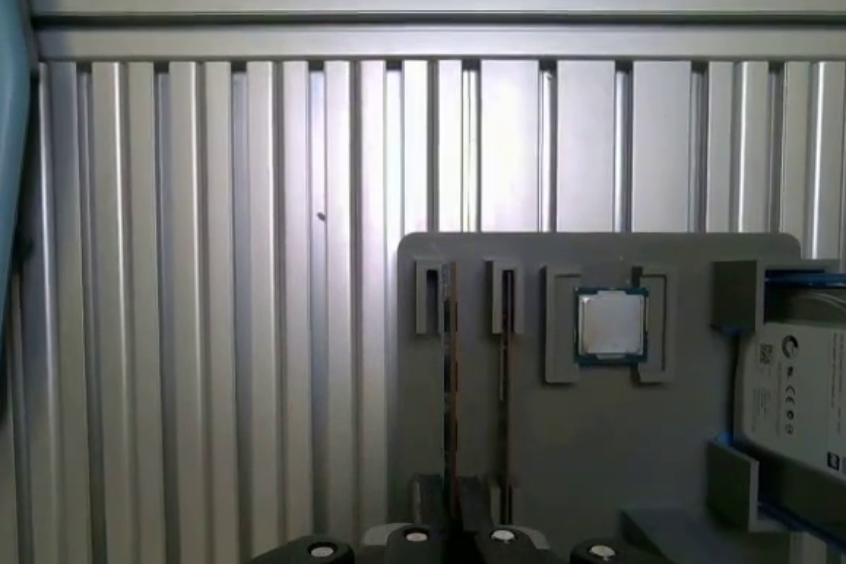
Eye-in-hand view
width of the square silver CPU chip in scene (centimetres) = 3.3
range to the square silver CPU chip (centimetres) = 28.0
